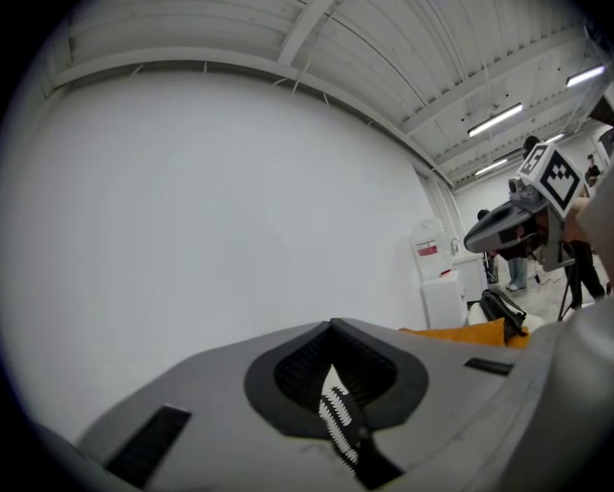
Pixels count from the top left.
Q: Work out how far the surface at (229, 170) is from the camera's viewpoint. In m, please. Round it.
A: Around 0.61 meters.
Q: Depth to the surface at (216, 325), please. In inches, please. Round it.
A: Around 18 inches.
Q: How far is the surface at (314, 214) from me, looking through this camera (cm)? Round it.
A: Around 77 centimeters.
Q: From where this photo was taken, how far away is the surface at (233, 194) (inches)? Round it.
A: Around 24 inches.
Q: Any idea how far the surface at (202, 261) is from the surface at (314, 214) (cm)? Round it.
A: Around 54 centimeters.
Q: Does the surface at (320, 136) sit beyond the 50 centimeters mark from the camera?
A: Yes.
